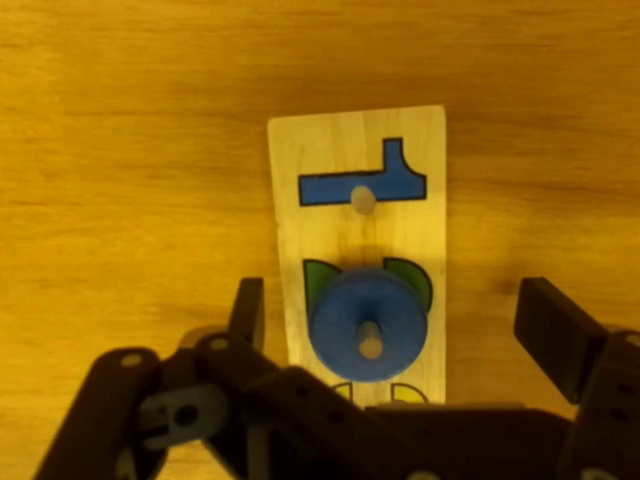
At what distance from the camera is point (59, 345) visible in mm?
181

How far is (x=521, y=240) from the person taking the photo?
16.6 cm

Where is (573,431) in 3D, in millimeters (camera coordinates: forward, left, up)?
(80, -41, -31)

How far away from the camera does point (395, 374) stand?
161 mm

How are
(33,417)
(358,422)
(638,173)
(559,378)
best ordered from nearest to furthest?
1. (358,422)
2. (559,378)
3. (638,173)
4. (33,417)

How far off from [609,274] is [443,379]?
6.6cm

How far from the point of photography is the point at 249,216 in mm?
166

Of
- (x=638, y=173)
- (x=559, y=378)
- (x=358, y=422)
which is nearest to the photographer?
(x=358, y=422)

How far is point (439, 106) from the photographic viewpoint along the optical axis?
0.15m

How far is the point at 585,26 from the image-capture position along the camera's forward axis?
14.8 centimetres

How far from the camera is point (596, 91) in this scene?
15.3 cm

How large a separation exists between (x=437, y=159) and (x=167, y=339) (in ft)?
0.38

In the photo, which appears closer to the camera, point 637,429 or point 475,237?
point 637,429

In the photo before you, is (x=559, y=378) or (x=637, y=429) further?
(x=559, y=378)

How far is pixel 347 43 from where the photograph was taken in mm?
151

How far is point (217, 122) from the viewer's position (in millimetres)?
158

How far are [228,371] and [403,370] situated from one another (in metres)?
0.07

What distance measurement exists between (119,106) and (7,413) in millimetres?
131

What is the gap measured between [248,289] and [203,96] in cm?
6.4

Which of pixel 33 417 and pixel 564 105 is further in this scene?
pixel 33 417

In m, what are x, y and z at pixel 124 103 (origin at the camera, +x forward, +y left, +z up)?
(0.157, 0.064, 0.044)

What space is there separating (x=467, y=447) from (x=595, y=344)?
0.200 ft

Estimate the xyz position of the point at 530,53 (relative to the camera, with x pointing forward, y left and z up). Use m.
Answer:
(0.151, -0.064, 0.057)
